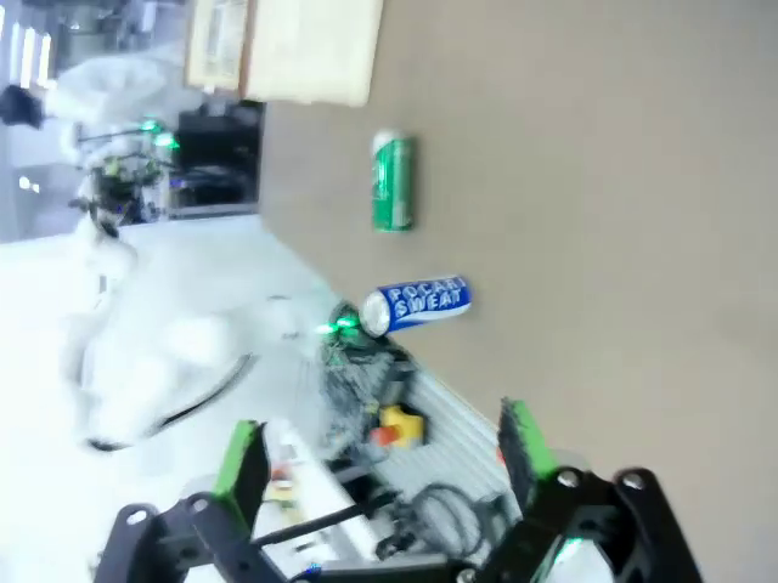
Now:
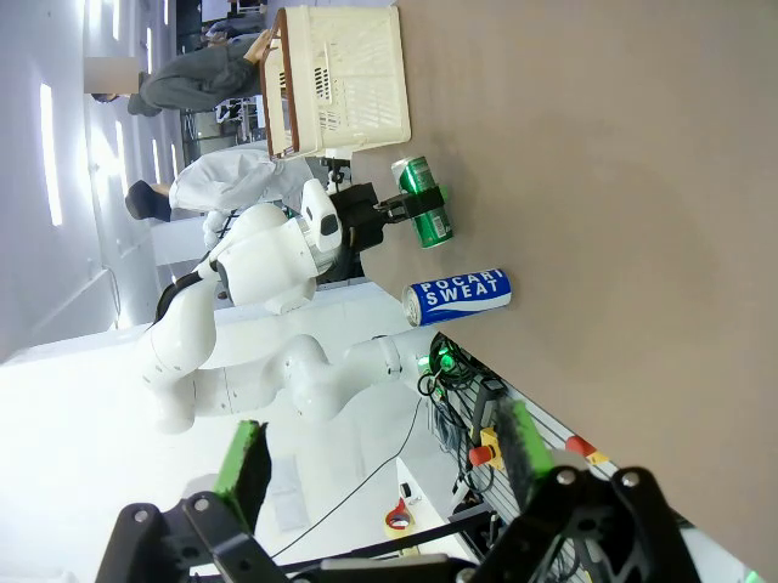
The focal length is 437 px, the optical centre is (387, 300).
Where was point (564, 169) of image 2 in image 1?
[573, 211]
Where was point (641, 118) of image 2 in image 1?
[678, 202]
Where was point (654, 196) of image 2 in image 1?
[666, 275]
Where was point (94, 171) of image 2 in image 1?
out of view
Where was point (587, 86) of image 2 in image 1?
[629, 146]
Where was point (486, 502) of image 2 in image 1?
[377, 471]
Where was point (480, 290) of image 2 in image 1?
[446, 300]
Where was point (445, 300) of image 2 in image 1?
[414, 310]
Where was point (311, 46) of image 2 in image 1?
out of view
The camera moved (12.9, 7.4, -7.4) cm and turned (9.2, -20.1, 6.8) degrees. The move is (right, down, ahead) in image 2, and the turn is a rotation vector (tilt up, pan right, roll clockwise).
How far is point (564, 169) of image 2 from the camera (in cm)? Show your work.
Match in image 1: (573, 211)
Lens distortion: too large to triangulate
Depth by eye ≈ 40.3 cm
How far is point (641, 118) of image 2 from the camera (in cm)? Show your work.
Match in image 1: (678, 202)
Lens distortion: too large to triangulate
Depth by eye ≈ 29.7 cm
